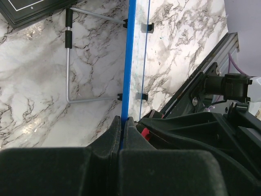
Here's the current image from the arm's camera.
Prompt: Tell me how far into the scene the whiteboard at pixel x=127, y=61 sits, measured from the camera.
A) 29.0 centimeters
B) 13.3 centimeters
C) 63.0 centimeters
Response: B)

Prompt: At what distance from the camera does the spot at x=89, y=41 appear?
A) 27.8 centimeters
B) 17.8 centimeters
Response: A)

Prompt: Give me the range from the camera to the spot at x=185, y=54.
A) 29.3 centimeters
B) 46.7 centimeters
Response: B)

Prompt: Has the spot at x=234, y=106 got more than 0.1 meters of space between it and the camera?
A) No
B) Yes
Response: B)

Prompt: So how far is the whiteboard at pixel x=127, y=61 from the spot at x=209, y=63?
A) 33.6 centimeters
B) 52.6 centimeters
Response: B)

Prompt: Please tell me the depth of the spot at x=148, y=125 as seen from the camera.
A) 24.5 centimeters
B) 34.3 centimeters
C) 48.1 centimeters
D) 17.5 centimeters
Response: D)

